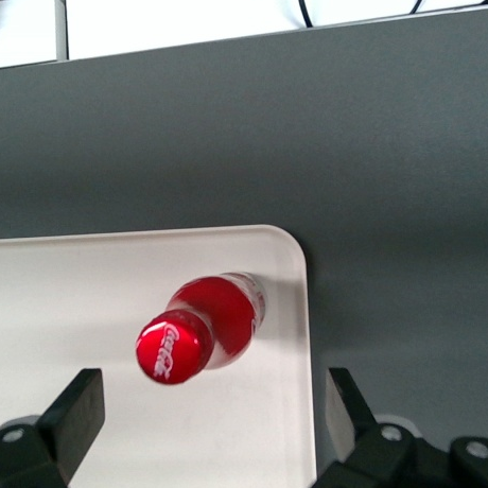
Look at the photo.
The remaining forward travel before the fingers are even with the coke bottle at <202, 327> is 1.4 centimetres.
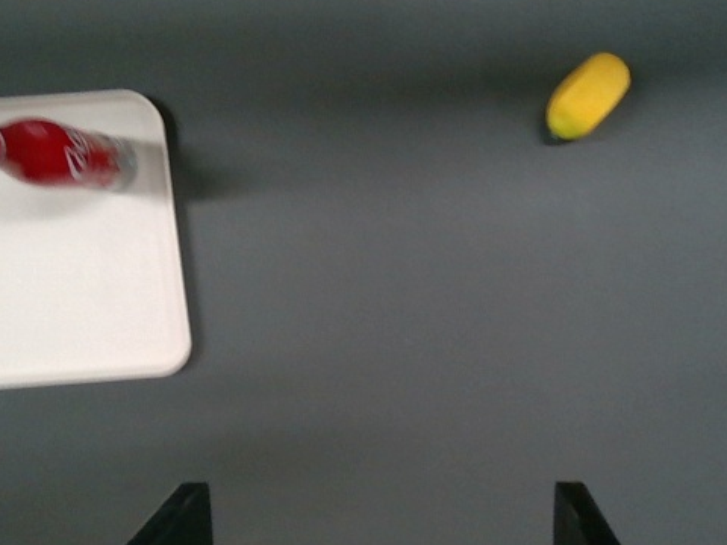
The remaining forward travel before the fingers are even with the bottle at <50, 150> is 27.8 centimetres.
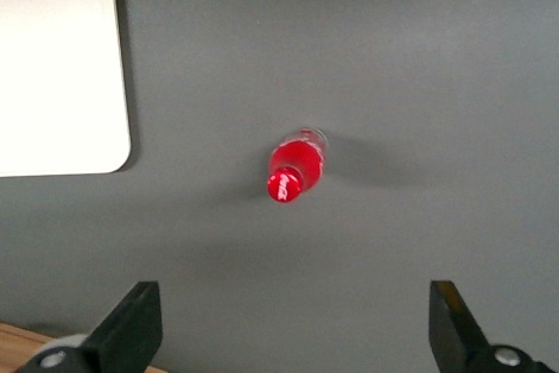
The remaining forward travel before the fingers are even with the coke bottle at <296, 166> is 24.4 centimetres.
